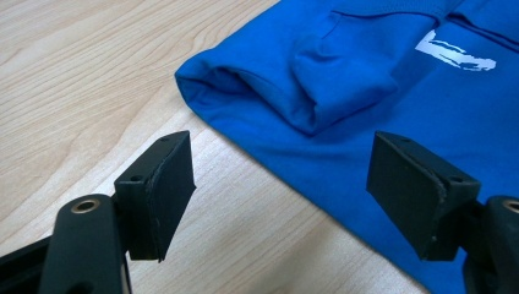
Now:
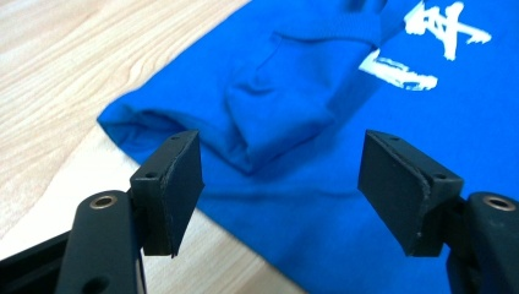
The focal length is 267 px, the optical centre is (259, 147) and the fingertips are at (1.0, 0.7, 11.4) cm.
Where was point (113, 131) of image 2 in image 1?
[186, 87]
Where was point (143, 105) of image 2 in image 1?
[219, 62]
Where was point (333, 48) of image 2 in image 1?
[397, 22]
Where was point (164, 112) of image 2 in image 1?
[237, 69]
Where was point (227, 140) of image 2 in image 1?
[290, 102]
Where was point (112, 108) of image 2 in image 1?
[189, 63]
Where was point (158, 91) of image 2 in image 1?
[232, 51]
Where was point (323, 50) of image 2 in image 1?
[387, 24]
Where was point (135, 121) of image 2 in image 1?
[206, 79]
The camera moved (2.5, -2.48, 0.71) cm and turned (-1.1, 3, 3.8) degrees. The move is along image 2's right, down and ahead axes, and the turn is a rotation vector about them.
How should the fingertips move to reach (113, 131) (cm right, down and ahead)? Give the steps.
In image 1: (186, 87)
Lens distortion: small
Corrected for the turn = (186, 87) rotated by (1.1, -3, -3.8) degrees = (166, 86)
Disparity in x = 166 - 113 = 53 px
Pixels from centre = 166 - 259 = -93 px
Depth = (focal length * move right - pixels from centre * move ahead) / disparity = (267 * 2.5 - (-93) * 0.71) / 53 = (667.5 - (-66.03)) / 53 = 733.53 / 53 = 13.8 cm
Right of the camera = (x - centre x) * depth / focal length = (113 - 259) * 13.8 / 267 = -7.5 cm
Down from the camera = (y - centre y) * depth / focal length = (131 - 147) * 13.8 / 267 = -0.8 cm
From the fingertips = (right, down, depth) - fingertips = (-7.5, -0.8, 13.8) - (1.0, 0.7, 11.4) = (-8.5, -1.5, 2.4) cm
Between the fingers? no
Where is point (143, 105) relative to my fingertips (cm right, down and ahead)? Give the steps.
In image 1: (219, 62)
Lens distortion: small
Corrected for the turn = (219, 62) rotated by (1.1, -3, -3.8) degrees = (198, 59)
Disparity in x = 198 - 143 = 55 px
Pixels from centre = 198 - 259 = -61 px
Depth = (focal length * move right - pixels from centre * move ahead) / disparity = (267 * 2.5 - (-61) * 0.71) / 55 = (667.5 - (-43.31)) / 55 = 710.81 / 55 = 12.9 cm
Right of the camera = (x - centre x) * depth / focal length = (143 - 259) * 12.9 / 267 = -5.6 cm
Down from the camera = (y - centre y) * depth / focal length = (105 - 147) * 12.9 / 267 = -2.0 cm
From the fingertips = (right, down, depth) - fingertips = (-5.6, -2.0, 12.9) - (1.0, 0.7, 11.4) = (-6.6, -2.7, 1.5) cm
Between the fingers? no
